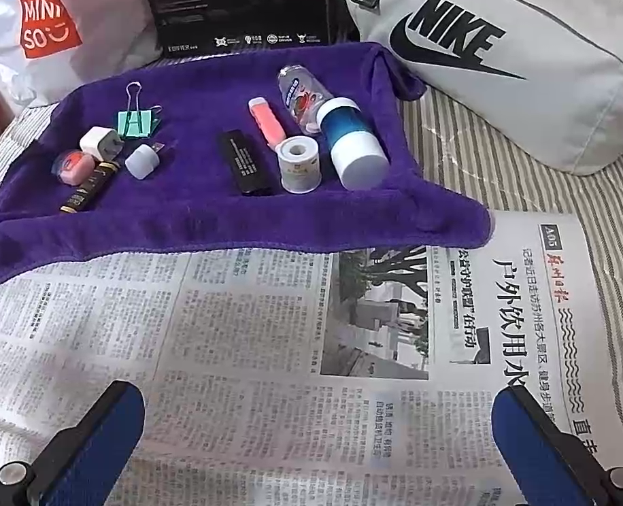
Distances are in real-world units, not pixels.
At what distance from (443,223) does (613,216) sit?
0.519 ft

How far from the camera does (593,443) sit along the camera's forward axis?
0.570 feet

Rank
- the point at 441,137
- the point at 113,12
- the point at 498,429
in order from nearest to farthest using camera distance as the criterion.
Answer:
the point at 498,429, the point at 441,137, the point at 113,12

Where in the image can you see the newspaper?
(282, 417)

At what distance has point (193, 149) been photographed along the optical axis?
343mm

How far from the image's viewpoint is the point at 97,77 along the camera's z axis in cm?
43.3

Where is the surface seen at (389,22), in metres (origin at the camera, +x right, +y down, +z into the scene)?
(0.074, -0.223, 0.354)

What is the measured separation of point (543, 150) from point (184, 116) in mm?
324

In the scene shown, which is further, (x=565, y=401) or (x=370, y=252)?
(x=370, y=252)

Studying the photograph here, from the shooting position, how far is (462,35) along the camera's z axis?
295 mm

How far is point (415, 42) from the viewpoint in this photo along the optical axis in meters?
0.339

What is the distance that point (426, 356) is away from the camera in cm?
22.3

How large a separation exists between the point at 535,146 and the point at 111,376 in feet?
1.171

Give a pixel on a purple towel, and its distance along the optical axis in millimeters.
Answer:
(200, 220), 262 millimeters

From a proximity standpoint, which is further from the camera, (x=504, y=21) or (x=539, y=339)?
(x=504, y=21)

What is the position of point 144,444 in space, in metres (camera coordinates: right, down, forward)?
(-0.094, 0.106, 0.203)

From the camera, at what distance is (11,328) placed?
257 mm

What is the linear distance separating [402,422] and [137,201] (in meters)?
0.253

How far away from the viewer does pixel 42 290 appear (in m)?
0.277
